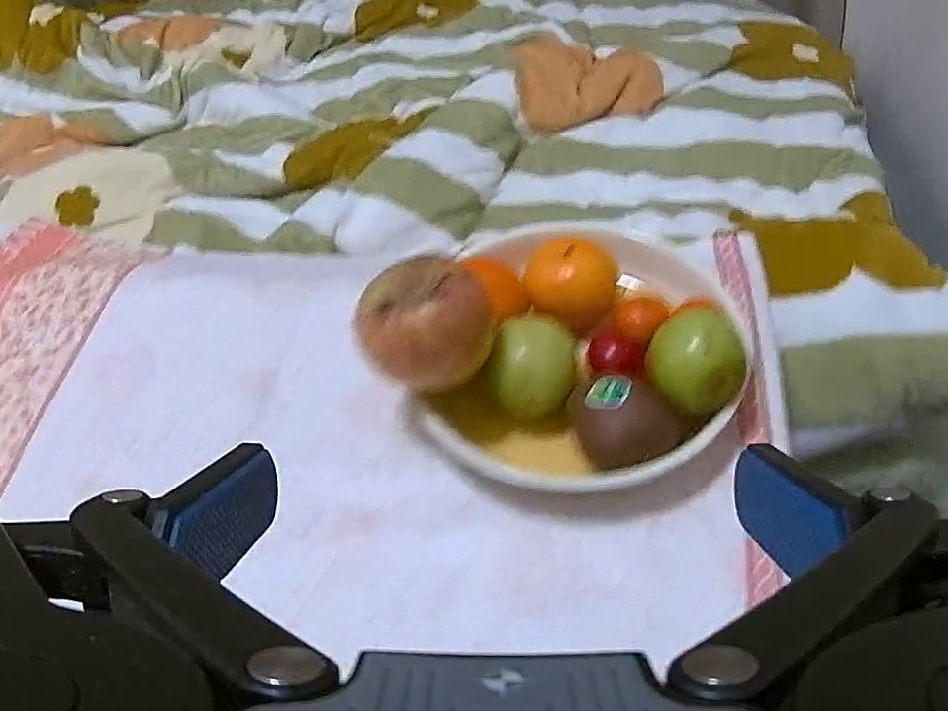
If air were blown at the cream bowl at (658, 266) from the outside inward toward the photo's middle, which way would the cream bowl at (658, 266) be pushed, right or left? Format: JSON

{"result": "left"}

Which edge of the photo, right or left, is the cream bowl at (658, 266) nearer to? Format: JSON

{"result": "right"}

